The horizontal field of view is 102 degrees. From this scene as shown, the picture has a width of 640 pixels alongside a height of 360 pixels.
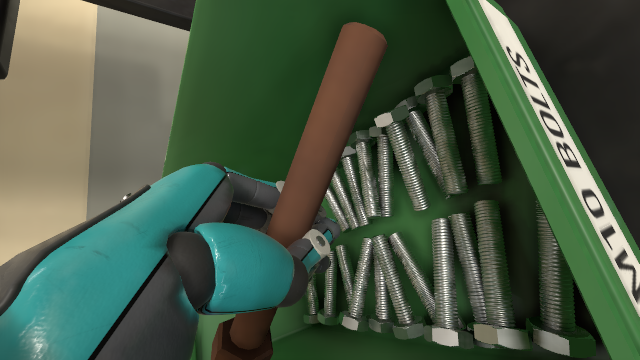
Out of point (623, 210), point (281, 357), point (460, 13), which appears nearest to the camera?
point (460, 13)

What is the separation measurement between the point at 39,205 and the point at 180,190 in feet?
1.469

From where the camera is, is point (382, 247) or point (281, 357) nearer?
point (382, 247)

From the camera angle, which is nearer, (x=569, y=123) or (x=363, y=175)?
(x=569, y=123)

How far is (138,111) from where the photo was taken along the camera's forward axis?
1.511 feet

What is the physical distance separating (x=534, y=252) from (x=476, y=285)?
0.089ft

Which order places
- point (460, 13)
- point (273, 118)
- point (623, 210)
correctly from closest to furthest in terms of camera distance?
point (460, 13), point (623, 210), point (273, 118)

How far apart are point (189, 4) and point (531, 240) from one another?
0.400 meters

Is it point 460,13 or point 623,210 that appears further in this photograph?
point 623,210

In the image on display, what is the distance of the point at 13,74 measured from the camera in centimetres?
38.7

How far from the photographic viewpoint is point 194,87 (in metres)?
0.118

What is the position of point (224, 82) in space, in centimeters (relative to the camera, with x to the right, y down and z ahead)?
(-4.3, -4.4, 11.8)

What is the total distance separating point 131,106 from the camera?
45.7 cm

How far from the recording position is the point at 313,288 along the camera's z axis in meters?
0.235

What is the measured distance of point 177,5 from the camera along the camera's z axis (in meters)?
0.307

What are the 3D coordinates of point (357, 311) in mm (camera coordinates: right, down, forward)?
(24, 84, 167)

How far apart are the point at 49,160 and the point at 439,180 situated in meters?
0.507

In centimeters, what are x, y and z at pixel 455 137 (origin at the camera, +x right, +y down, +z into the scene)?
(6.5, -2.0, 12.6)

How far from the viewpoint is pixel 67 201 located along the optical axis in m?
0.369

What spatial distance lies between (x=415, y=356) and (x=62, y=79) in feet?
1.949

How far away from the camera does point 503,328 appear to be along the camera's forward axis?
95 mm

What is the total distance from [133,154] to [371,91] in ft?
1.447

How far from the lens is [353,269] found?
0.203 meters
